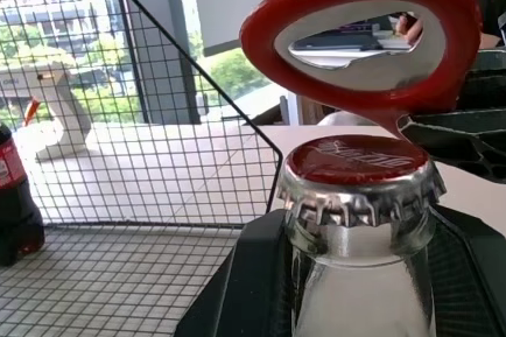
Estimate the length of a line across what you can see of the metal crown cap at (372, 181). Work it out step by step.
True size ≈ 3.0 cm
Endpoints: (279, 181), (441, 181)
Size in pixels = 441 - 279 = 162 px
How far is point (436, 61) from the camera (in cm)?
9.3
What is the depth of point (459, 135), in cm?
11.0
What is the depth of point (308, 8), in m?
0.076
